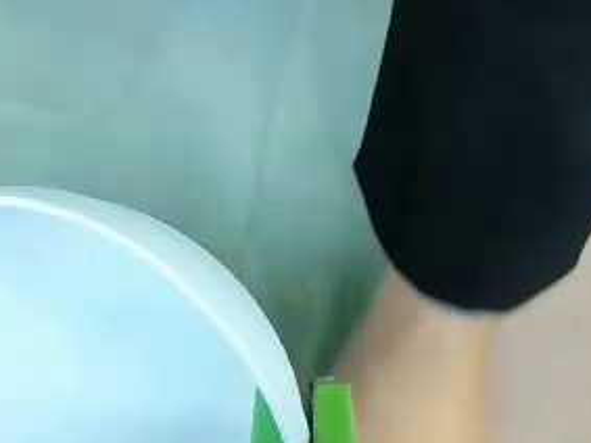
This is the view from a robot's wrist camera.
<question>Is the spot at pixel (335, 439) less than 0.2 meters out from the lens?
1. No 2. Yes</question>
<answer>2.</answer>
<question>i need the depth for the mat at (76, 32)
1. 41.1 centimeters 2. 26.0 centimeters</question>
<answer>1.</answer>
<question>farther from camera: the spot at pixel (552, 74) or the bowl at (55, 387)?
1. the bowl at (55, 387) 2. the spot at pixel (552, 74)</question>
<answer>2.</answer>
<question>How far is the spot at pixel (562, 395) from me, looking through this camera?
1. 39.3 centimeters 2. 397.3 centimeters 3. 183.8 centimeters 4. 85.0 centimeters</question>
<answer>1.</answer>
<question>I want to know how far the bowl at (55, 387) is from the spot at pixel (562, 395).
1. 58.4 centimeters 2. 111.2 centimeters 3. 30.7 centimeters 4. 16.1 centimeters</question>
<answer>3.</answer>
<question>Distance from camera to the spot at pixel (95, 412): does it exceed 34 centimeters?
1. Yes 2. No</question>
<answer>2.</answer>
